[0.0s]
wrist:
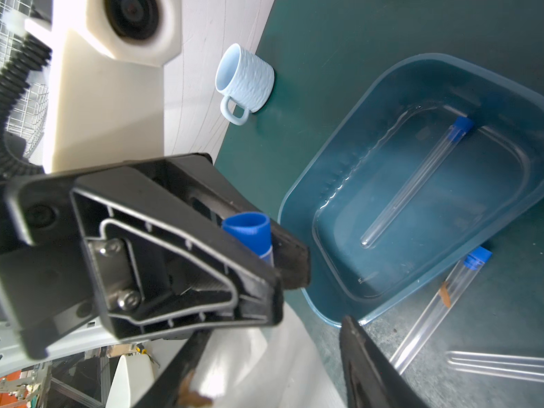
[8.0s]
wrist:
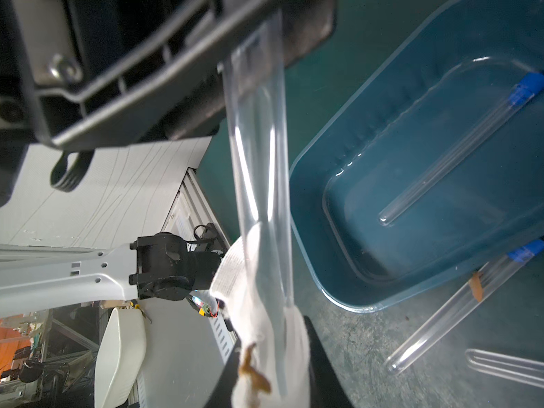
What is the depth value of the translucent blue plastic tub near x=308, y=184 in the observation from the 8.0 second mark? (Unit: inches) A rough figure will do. 11 in
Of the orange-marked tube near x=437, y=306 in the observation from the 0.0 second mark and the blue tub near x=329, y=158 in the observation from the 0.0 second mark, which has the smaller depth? the orange-marked tube
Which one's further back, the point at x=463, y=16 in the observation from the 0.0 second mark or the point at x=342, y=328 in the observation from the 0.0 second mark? the point at x=463, y=16 in the observation from the 0.0 second mark
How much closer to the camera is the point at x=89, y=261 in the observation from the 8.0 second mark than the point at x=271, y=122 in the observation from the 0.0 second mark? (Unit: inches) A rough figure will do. 7 in
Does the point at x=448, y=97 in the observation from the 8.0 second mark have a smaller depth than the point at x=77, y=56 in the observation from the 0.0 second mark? no
